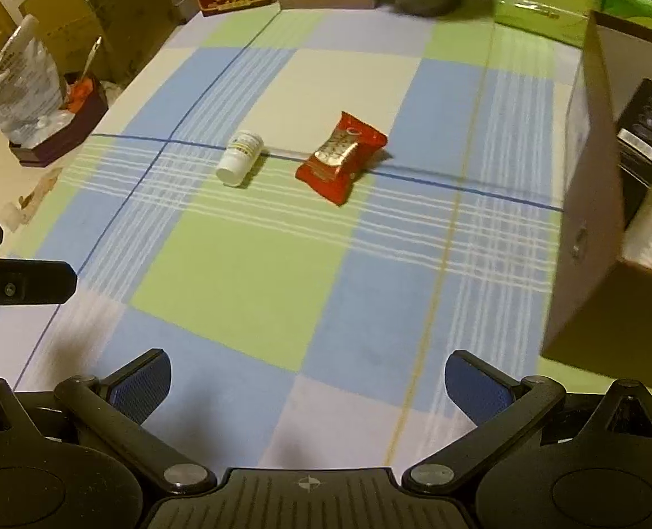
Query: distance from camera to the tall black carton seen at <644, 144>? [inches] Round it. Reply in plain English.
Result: The camera is separated from the tall black carton seen at <644, 144> by 8 inches.
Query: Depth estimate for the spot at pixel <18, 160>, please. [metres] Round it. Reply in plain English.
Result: From where the picture was taken, the spot at pixel <18, 160> is about 0.87 metres away.
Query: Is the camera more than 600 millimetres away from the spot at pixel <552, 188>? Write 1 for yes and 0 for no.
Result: 0
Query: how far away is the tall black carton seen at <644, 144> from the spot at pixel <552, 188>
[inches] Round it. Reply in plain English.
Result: Taking depth into account, the spot at pixel <552, 188> and the tall black carton seen at <644, 144> are 4 inches apart.
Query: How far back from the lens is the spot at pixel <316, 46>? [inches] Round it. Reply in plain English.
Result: The spot at pixel <316, 46> sits 17 inches from the camera.
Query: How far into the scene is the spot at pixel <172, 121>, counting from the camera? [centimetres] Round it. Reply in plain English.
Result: In this image, the depth of the spot at pixel <172, 121> is roughly 41 centimetres.
